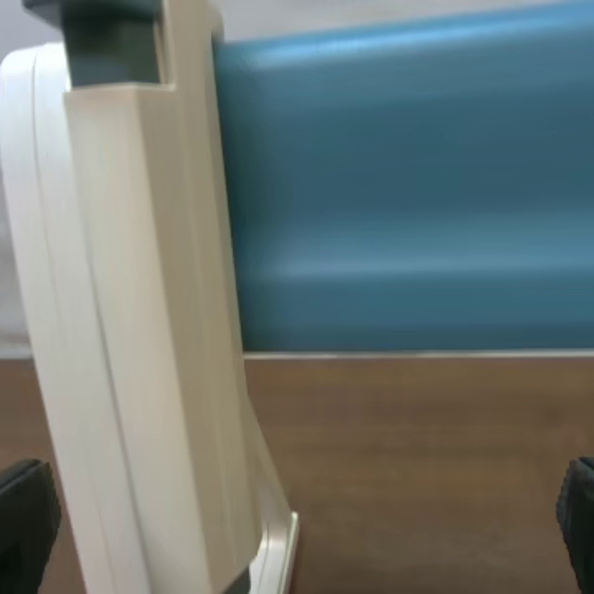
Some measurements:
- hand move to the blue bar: 51 mm to the right, 40 mm up, 50 mm forward
